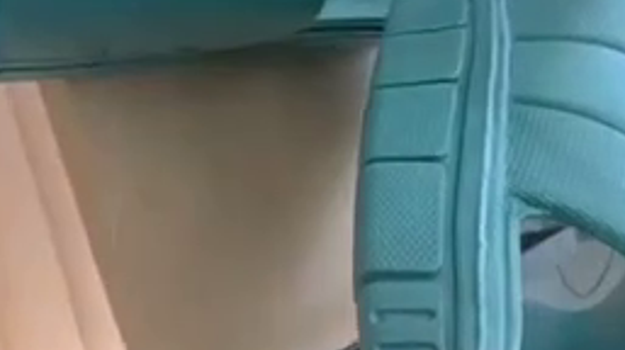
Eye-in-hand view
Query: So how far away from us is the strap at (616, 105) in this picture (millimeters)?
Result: 119
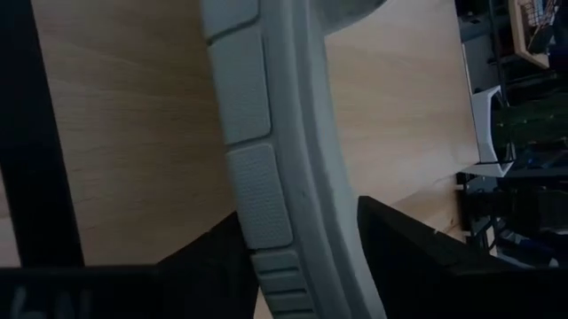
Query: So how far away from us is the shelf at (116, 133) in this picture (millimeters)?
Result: 110
